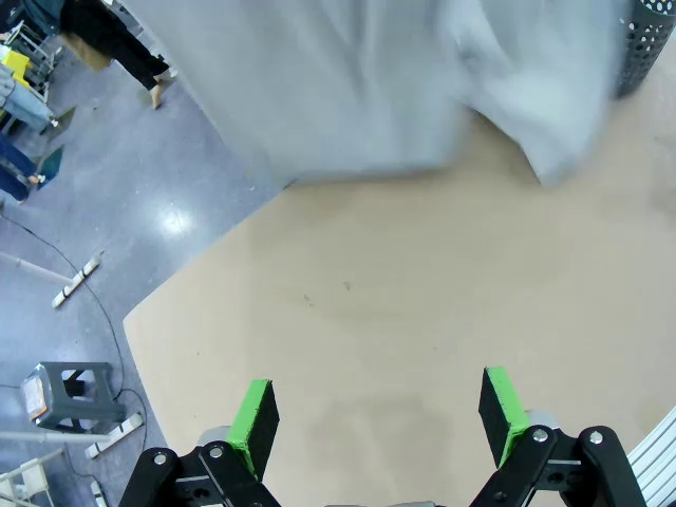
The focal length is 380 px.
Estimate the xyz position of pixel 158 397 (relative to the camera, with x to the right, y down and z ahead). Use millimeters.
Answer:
(-284, 224, 537)

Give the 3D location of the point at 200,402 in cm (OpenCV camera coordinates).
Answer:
(-20.2, 21.5, 51.4)

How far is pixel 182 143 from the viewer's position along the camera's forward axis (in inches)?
75.83

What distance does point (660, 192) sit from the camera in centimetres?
39.8

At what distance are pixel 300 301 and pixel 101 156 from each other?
7.722 ft

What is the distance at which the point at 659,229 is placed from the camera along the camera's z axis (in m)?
0.388

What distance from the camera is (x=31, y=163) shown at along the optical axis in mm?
2286

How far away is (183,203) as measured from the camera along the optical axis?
1.784m

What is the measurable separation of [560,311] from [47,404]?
5.943 ft

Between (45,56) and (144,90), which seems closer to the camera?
(144,90)

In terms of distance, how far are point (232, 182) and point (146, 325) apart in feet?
4.105

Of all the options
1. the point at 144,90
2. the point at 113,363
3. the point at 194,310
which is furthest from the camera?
the point at 144,90

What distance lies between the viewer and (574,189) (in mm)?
444

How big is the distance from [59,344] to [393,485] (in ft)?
7.317

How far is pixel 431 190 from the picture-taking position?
1.657 feet

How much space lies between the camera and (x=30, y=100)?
89.30 inches

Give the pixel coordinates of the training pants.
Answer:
[349, 86]

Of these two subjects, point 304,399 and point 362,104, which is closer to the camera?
point 362,104
